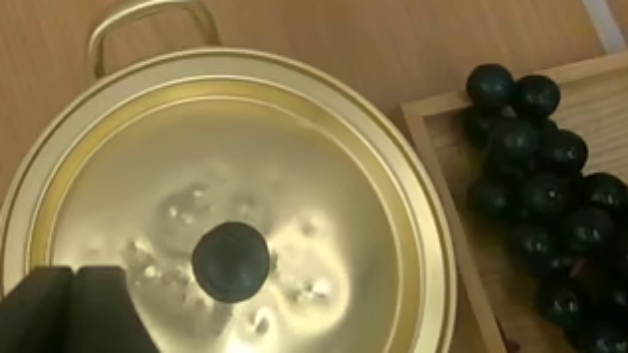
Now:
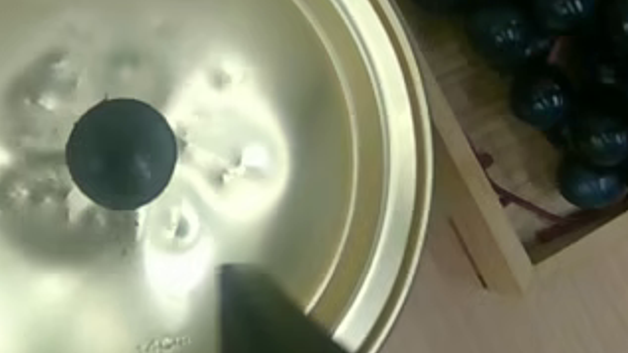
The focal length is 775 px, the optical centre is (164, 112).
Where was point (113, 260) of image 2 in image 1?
[210, 337]
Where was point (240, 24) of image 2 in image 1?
[329, 194]
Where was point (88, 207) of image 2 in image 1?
[199, 295]
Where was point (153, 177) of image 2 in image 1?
[249, 284]
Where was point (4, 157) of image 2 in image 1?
[150, 248]
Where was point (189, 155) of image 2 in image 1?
[276, 275]
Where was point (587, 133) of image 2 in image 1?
[595, 338]
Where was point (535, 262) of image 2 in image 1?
out of view
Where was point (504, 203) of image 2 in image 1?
out of view
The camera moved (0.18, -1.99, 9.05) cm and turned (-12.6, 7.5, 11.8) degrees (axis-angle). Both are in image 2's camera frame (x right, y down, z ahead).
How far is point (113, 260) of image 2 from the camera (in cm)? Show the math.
Same point in image 1: (210, 337)
Lens distortion: small
With the camera's turn undone = (210, 337) rotated by (12.6, -7.5, -11.8) degrees = (135, 158)
Parallax in y = 158 - 260 = -102 px
Pixels from centre = 158 - 112 = 46 px
Depth = (focal length · move down - pixels from centre · move ahead) / parallax = (775 · (-1.99) - 46 · 9.05) / (-102) = (-1542.25 - 416.3) / (-102) = -1958.55 / (-102) = 19.2 cm
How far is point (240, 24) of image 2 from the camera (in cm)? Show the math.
Same point in image 1: (329, 194)
Lens distortion: small
With the camera's turn undone = (329, 194) rotated by (12.6, -7.5, -11.8) degrees = (222, -1)
Parallax in y = -1 - 24 = -25 px
Pixels from centre = -1 - 112 = -113 px
Depth = (focal length · move down - pixels from centre · move ahead) / parallax = (775 · (-1.99) - (-113) · 9.05) / (-25) = (-1542.25 - (-1022.65)) / (-25) = -519.6 / (-25) = 20.8 cm
